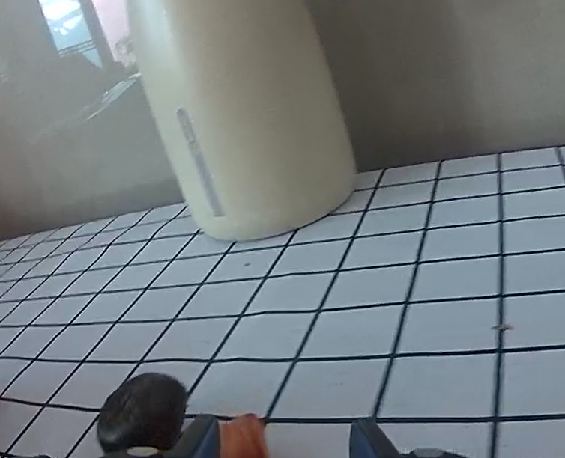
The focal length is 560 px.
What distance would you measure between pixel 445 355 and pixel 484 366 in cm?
1.9

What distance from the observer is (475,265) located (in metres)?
0.283

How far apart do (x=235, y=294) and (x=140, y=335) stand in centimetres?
6.3

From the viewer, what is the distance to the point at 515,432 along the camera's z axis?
177mm

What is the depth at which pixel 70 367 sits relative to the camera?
1.039 feet

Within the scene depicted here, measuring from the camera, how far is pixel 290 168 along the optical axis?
379mm

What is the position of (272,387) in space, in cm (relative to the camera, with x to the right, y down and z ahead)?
(-0.5, 7.1, 24.4)

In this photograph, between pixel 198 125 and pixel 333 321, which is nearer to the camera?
pixel 333 321

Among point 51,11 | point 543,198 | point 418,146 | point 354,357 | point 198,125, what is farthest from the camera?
point 51,11

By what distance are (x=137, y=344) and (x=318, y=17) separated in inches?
11.84

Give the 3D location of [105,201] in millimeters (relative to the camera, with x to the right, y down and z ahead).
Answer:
(-202, -34, 619)

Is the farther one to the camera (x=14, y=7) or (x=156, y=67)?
(x=14, y=7)

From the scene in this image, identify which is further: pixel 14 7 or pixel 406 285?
pixel 14 7

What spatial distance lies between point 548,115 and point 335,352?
0.963 feet

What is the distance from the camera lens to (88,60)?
547 millimetres

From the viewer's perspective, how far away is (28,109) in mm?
602

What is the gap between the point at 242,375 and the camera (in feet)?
0.852

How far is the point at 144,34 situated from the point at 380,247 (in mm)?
216

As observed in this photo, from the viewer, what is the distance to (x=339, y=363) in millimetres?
247

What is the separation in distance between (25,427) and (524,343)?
0.847 ft

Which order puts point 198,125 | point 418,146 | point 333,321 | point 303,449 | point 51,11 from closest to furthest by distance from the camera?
point 303,449
point 333,321
point 198,125
point 418,146
point 51,11

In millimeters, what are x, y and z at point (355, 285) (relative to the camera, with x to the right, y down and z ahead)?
(40, 31, 303)

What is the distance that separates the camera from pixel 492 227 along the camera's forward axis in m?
0.314
